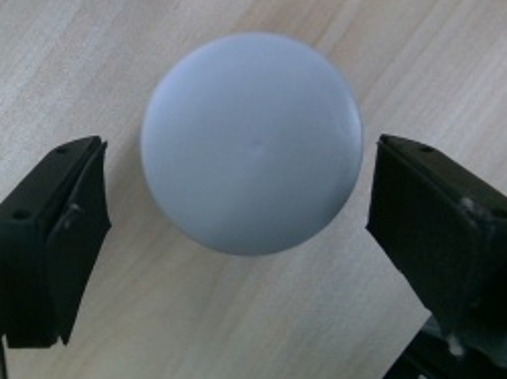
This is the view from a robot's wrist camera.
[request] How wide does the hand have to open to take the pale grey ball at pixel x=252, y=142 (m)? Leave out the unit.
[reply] 0.042
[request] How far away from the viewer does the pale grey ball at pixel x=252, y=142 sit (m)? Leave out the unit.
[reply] 0.082
